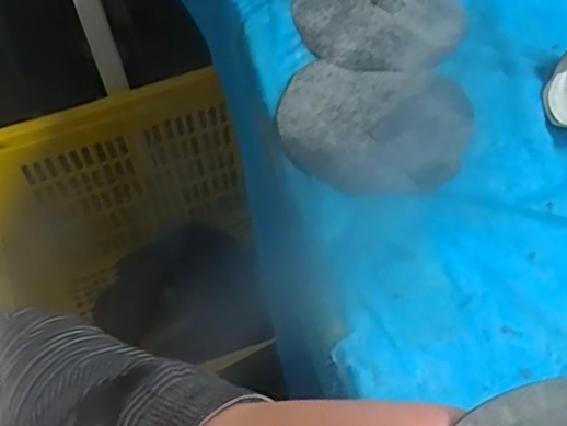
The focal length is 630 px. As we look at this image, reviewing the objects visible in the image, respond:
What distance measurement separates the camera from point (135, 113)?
1092 millimetres

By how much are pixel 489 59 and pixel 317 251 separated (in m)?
0.243

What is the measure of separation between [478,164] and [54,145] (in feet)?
2.615

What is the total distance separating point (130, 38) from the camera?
1.675m

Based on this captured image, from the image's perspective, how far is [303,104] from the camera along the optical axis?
1.674ft

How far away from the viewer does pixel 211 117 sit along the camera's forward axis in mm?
1174

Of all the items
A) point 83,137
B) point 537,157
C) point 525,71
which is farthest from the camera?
point 83,137

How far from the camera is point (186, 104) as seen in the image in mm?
1119

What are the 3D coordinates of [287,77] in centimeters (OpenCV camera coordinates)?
(0.3, -11.4, 53.3)

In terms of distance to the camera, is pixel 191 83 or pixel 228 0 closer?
pixel 228 0

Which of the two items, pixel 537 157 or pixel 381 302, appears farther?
pixel 537 157

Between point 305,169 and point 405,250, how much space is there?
3.89 inches

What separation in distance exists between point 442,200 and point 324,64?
16.5cm

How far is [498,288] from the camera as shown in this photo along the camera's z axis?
41.2 centimetres

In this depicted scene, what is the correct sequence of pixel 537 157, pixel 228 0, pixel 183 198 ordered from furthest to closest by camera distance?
pixel 183 198
pixel 228 0
pixel 537 157

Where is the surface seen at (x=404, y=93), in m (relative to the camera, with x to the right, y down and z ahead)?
(0.099, -0.098, 0.517)

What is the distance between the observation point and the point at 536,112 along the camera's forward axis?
50.3 centimetres

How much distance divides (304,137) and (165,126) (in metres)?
0.700

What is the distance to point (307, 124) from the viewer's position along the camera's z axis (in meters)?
0.497

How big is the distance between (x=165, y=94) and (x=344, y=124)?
25.80 inches

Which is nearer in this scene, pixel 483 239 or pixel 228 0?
pixel 483 239

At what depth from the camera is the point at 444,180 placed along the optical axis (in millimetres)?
464

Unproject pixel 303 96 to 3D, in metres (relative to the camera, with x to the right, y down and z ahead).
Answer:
(0.017, -0.094, 0.514)
